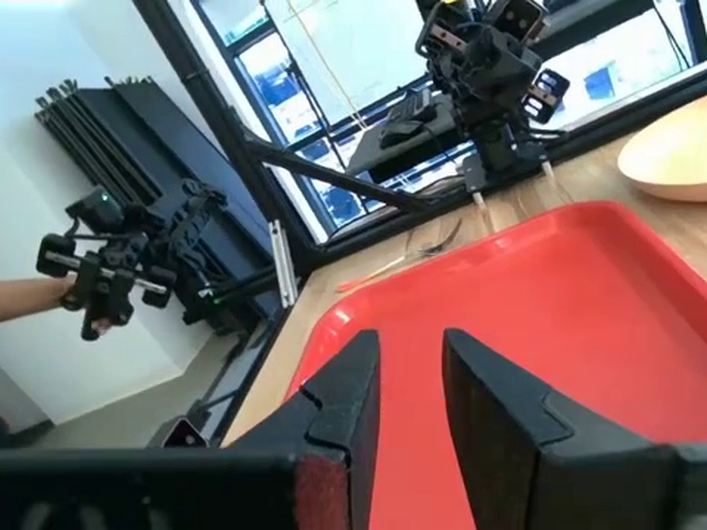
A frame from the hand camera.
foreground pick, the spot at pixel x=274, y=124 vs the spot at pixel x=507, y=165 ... The spot at pixel x=507, y=165
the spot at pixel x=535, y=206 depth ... 0.6 metres
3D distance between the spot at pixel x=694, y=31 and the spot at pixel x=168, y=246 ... 2.9 metres
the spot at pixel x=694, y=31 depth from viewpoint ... 2.4 metres
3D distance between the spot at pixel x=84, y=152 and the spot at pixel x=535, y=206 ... 2.6 metres
